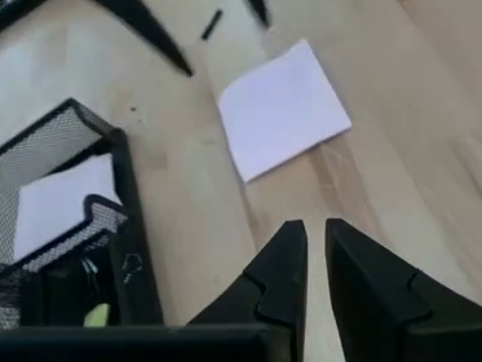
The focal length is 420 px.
The note at pixel (282, 110) width? Reply in plain English.

The physical width of the note at pixel (282, 110) comes out to 0.074 m.

